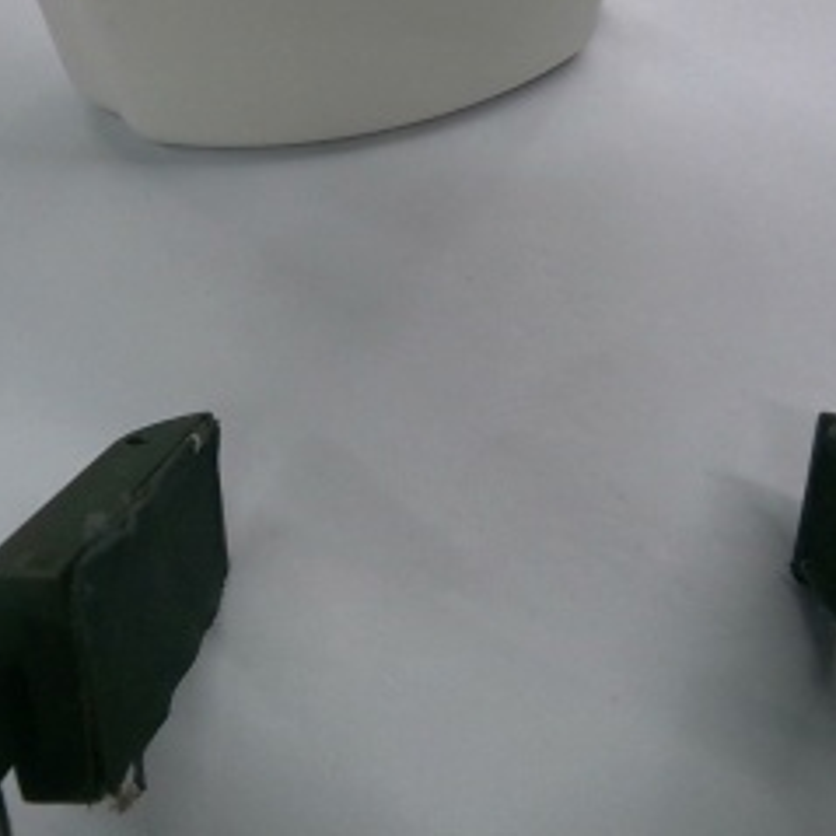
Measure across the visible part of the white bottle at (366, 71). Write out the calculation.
True span ~ 8.5 cm
Edge pixels: (68, 71), (543, 71)
Span in the image = 543 - 68 = 475 px
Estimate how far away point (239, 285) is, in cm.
12.4
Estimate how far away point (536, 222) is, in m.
0.13
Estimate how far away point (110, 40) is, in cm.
11.9
